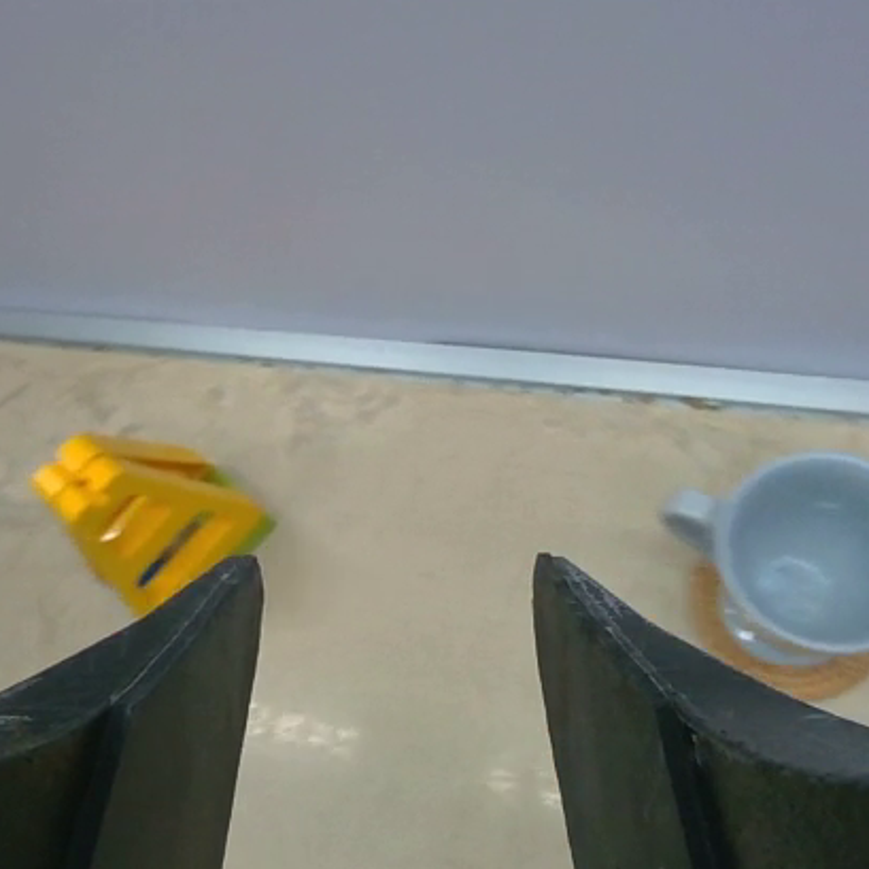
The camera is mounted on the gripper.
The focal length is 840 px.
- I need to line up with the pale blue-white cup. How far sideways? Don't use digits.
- Right: twenty centimetres
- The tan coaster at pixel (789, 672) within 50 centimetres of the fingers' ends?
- Yes
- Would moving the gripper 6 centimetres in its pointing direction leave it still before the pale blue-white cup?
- Yes
